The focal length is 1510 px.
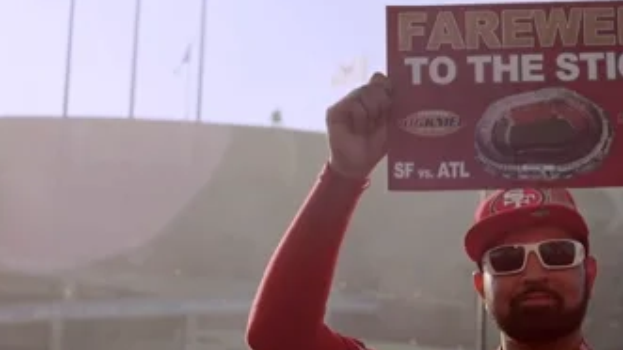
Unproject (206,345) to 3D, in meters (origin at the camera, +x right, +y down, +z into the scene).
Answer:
(-5.02, 8.10, 72.14)

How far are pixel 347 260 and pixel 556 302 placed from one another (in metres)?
67.1

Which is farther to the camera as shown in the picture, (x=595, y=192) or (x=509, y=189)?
(x=595, y=192)

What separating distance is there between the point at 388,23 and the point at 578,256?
1.07 meters

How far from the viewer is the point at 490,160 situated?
5310mm

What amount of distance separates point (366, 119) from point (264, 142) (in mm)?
64830

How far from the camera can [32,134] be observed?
68385 mm

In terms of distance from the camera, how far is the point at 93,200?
2718 inches

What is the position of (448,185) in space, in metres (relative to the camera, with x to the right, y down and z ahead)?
(0.48, 0.04, 5.28)

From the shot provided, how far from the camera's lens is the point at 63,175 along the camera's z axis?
68575mm

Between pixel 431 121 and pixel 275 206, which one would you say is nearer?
pixel 431 121

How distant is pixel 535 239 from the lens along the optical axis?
514 centimetres

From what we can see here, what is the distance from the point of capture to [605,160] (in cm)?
529

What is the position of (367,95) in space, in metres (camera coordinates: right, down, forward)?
(0.19, -0.27, 5.15)

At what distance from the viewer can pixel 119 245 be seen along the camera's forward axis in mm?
70173

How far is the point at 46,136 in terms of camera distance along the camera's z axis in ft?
224

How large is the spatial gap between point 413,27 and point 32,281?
2685 inches

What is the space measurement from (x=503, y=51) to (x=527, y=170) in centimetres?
44

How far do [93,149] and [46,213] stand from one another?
3.77 metres

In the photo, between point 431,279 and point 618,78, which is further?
point 431,279

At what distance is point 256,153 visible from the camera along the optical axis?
69904mm
